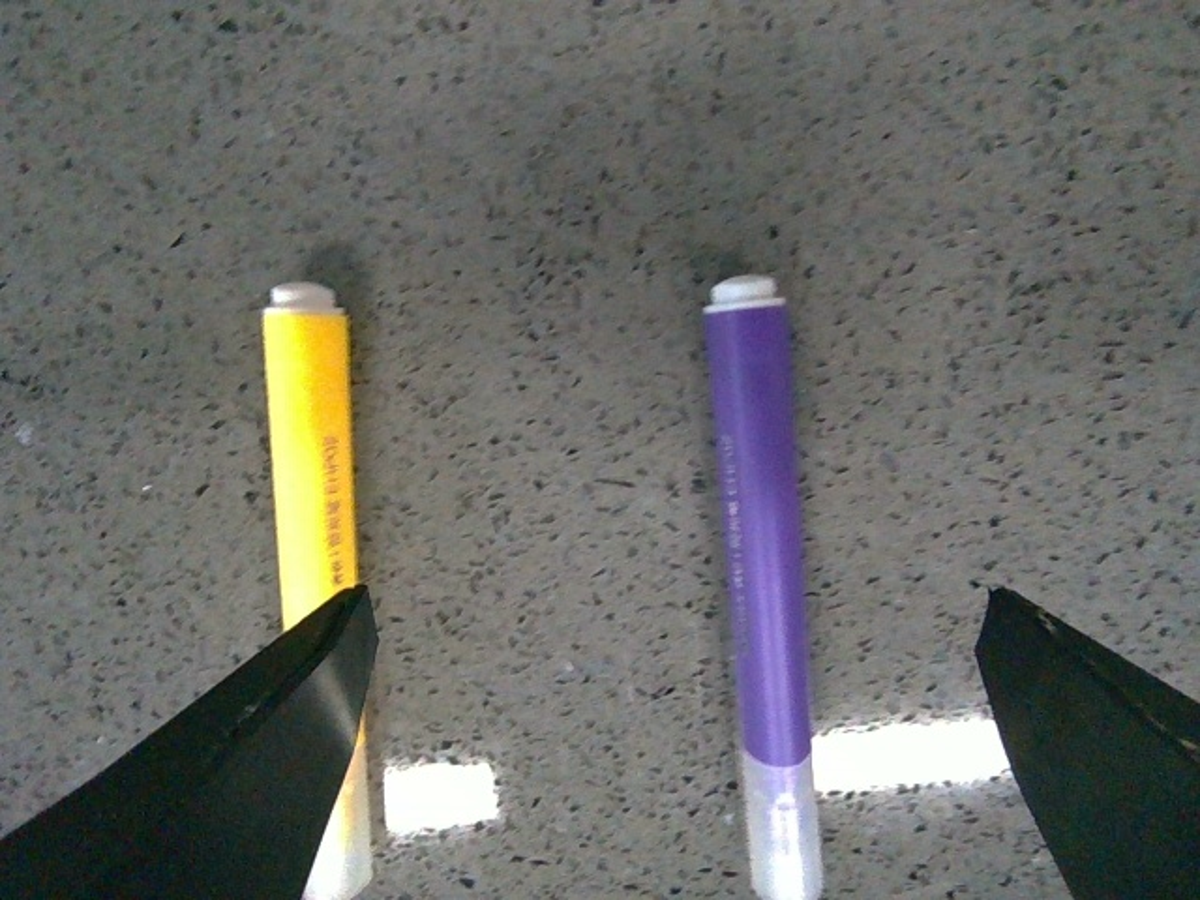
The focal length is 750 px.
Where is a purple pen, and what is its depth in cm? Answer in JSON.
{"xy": [758, 561], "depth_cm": 14.4}
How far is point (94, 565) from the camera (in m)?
0.161
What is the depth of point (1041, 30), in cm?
13.7
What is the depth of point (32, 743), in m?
0.168
